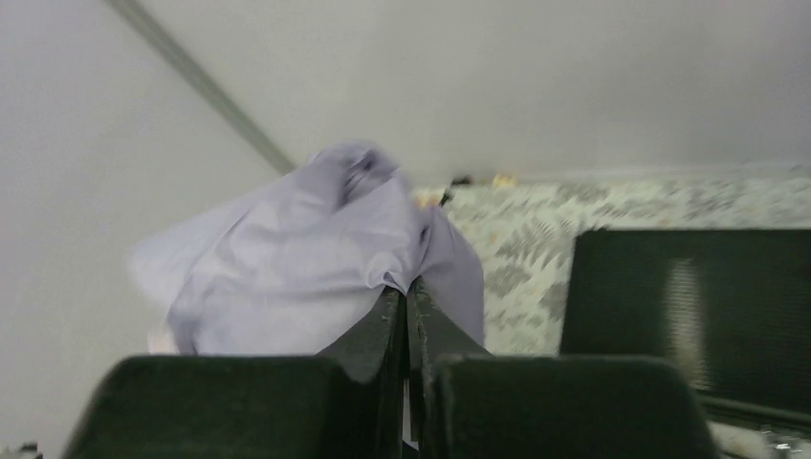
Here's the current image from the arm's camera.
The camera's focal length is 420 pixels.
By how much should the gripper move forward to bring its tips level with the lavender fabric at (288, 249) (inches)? approx. 0.9 inches
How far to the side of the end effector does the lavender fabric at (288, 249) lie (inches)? 1.9 inches left
